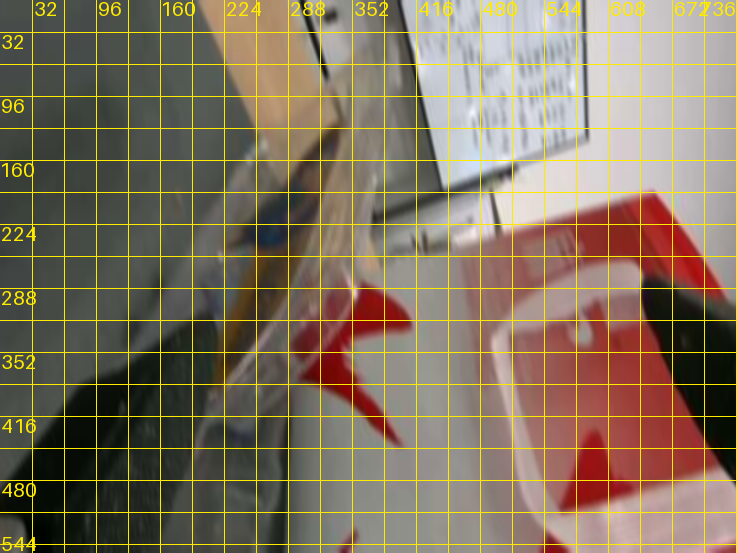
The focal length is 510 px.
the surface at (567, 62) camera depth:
2.66 m
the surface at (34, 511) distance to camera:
0.07 m
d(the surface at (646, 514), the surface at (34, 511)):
0.23 m
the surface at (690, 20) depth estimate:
2.54 m
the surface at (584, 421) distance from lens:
0.28 m
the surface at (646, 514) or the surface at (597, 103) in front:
The surface at (646, 514)
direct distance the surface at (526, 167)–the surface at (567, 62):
0.55 m
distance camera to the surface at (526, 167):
3.07 m
